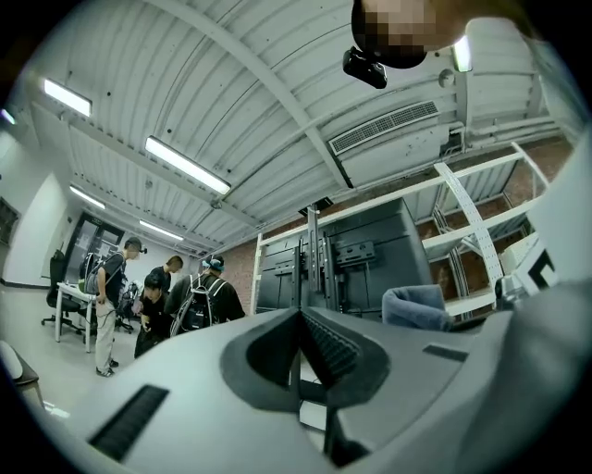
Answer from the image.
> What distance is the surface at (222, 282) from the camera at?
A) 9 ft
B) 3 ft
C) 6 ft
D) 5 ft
B
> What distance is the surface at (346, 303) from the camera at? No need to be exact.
2 ft
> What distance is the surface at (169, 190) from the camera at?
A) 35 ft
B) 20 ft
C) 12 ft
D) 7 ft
D
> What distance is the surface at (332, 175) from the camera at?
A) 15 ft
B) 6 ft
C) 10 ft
B
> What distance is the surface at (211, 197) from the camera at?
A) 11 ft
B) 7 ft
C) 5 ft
B
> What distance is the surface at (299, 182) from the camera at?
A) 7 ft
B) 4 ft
A
